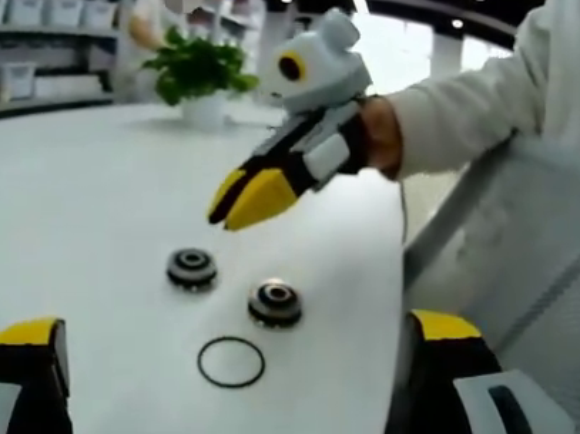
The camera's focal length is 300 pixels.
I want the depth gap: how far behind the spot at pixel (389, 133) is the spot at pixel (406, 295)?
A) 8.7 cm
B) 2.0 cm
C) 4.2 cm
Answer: A) 8.7 cm
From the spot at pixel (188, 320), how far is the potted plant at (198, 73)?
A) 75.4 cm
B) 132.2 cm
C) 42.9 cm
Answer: A) 75.4 cm
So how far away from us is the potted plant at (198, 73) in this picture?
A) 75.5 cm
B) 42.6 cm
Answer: A) 75.5 cm
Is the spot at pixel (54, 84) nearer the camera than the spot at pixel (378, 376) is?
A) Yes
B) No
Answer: B) No
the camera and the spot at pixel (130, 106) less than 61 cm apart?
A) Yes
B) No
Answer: B) No
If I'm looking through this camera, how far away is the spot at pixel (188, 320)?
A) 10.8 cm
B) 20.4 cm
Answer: B) 20.4 cm
